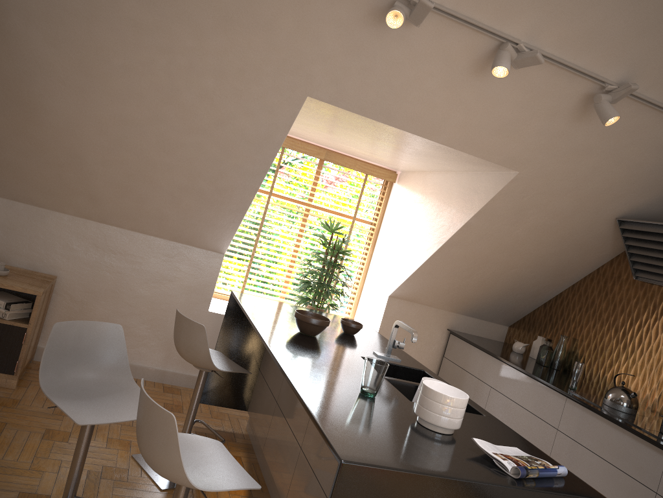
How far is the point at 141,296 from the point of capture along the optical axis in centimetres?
433

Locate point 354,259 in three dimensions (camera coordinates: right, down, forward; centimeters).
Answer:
(22, 33, 540)

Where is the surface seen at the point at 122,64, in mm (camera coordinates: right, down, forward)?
(-1119, -854, 3065)

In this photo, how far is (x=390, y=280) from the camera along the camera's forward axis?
499cm

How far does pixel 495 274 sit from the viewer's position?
462 cm

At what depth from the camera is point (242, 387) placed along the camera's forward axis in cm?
400

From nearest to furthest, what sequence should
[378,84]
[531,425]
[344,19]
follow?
[344,19] → [378,84] → [531,425]

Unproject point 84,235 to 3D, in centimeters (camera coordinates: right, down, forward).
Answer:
(-180, 8, 418)

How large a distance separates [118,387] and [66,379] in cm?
21

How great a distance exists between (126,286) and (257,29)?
2.33m

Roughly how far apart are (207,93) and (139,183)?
0.98 meters

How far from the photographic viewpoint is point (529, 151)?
350cm

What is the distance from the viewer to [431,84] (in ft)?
10.2

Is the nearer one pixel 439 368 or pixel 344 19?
pixel 344 19

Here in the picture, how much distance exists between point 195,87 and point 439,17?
1.36m

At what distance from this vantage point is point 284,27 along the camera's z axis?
2.86 metres

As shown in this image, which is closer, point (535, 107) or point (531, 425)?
point (535, 107)

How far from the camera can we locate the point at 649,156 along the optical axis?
11.5ft

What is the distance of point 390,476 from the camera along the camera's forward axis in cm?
167

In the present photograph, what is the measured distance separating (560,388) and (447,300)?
138 centimetres

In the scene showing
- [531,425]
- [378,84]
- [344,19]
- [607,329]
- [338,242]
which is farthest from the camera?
[338,242]

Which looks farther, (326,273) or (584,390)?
(326,273)

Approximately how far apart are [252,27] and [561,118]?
180cm
